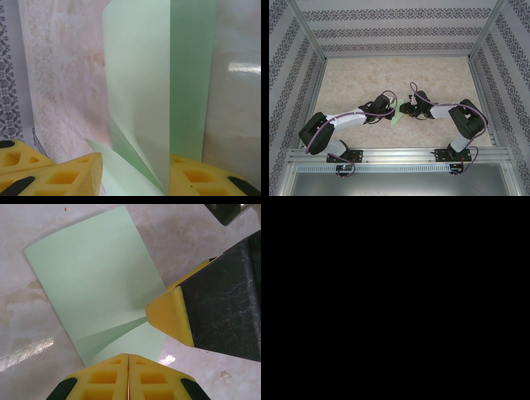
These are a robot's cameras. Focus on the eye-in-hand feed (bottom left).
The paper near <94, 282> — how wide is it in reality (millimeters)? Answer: Around 112 millimeters, I'd say.
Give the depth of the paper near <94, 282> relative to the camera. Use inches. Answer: About 6.1 inches.
